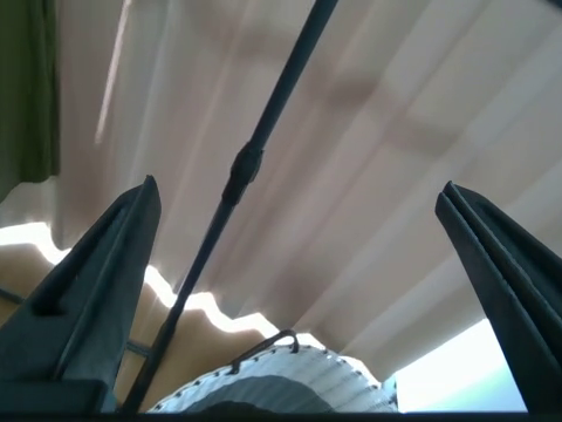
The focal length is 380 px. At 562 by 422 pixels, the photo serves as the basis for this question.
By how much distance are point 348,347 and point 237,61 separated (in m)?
0.945

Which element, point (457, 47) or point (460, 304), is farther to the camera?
point (460, 304)

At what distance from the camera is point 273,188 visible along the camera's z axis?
2.737 feet

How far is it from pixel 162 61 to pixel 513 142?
647 mm

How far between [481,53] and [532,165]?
25.1cm

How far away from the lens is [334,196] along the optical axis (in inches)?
32.90

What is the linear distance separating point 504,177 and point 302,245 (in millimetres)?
462

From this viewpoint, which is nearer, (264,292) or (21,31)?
(21,31)

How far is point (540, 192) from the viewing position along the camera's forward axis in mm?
734

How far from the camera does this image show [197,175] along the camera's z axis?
0.820 m

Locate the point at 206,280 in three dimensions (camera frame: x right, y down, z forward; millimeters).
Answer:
(-219, 205, 1116)

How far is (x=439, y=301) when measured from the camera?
990mm

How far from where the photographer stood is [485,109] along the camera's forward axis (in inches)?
26.28

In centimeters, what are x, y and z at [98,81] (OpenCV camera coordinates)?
(-32.8, -23.4, 67.5)

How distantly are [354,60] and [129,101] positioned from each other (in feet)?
1.352

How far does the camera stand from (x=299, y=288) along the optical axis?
1076mm

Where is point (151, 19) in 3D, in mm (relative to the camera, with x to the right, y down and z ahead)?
(-203, -301, 589)

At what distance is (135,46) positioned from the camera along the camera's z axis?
623mm

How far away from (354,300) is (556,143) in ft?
1.993

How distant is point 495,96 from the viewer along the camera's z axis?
2.129ft

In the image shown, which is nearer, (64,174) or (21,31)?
(21,31)
